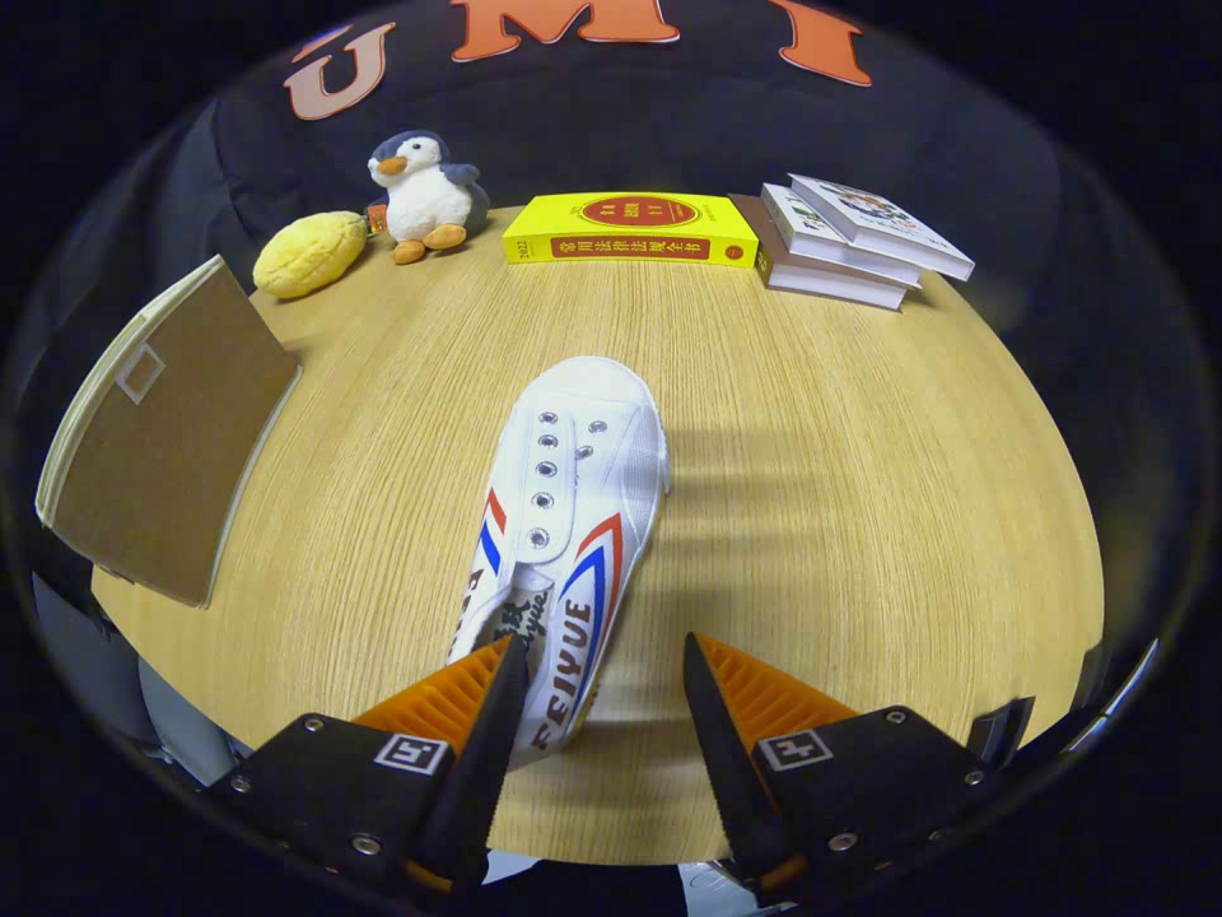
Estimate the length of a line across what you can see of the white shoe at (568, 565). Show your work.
Actual size ≈ 6.8 cm
Opposite edges: (477, 536), (628, 585)
Size in pixels = sqrt((628 - 477)^2 + (585 - 536)^2) = 159 px
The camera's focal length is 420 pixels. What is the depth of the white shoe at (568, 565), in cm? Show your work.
Distance from the camera = focal length * actual size / size in pixels = 420 * 6.8 / 159 = 18.0 cm
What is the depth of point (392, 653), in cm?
18.5
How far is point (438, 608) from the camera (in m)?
0.200
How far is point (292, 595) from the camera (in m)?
0.202
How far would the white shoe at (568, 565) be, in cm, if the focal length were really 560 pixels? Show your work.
Distance from the camera = focal length * actual size / size in pixels = 560 * 6.8 / 159 = 23.9 cm
